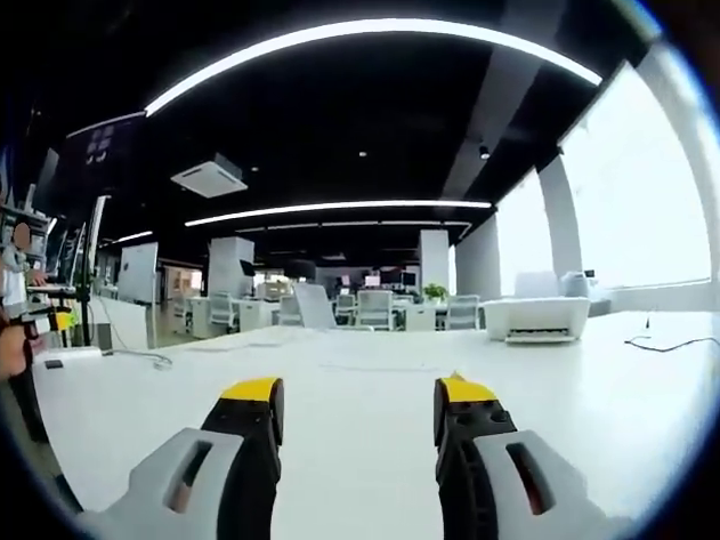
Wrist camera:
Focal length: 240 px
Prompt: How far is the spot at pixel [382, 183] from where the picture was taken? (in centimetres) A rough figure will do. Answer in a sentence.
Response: It's roughly 368 cm from the lens.

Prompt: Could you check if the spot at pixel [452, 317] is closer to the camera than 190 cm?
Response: Nope.

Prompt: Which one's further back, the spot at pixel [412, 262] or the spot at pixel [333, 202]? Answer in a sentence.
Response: The spot at pixel [412, 262] is the more distant one.

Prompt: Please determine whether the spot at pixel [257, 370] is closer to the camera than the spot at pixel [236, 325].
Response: Yep.

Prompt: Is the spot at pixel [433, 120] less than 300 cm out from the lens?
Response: Yep.

